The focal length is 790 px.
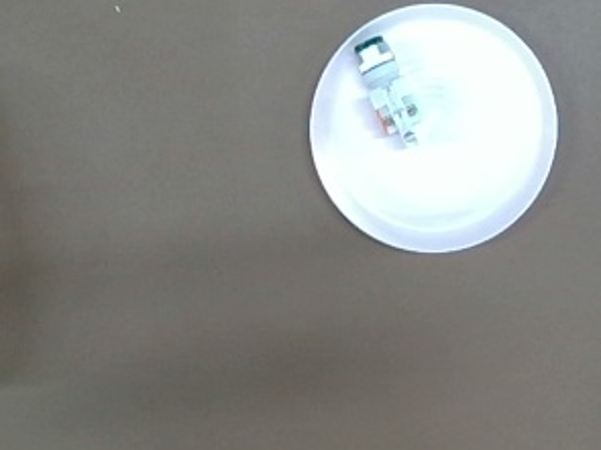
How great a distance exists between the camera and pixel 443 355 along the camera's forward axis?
2.033ft

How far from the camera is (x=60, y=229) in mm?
650

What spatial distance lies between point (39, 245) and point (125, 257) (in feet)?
0.228

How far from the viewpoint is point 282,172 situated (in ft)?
2.032

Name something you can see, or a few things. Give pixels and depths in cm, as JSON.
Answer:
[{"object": "plate", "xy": [489, 159], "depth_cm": 59.3}]

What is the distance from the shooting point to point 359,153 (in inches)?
23.86

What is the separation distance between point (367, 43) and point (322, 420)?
300 mm

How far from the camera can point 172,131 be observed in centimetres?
62.7

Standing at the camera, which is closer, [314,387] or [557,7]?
[557,7]

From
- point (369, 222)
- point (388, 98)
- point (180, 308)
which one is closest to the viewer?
point (388, 98)

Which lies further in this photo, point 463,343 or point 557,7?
point 463,343

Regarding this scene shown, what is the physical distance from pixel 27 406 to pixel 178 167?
23.7 cm

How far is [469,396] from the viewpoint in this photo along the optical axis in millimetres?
621

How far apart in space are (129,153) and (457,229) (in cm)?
26.2

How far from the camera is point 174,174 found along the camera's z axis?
63.1cm

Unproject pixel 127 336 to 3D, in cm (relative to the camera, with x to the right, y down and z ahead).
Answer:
(-13.8, 9.1, 65.3)

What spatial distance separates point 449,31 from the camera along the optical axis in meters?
0.581

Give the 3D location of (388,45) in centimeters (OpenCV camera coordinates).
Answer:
(6.4, -12.9, 56.6)
